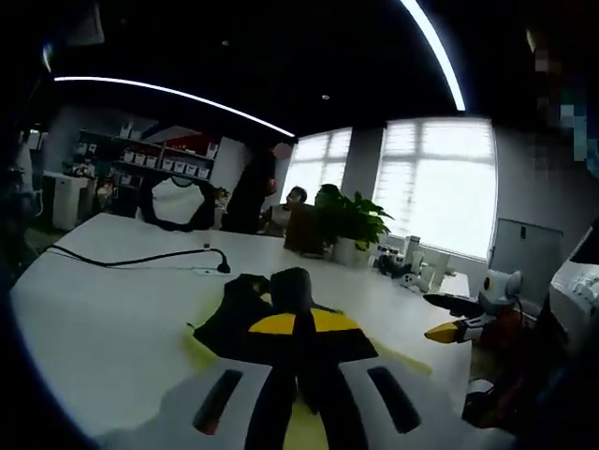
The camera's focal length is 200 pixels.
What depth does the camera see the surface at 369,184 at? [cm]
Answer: 277 centimeters.
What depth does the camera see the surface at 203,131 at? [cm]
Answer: 425 centimeters.
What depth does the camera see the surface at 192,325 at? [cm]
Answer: 21 centimeters.
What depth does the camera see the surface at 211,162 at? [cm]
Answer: 443 centimeters.
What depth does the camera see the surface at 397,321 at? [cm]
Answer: 40 centimeters.
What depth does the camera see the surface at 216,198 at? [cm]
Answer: 280 centimeters.
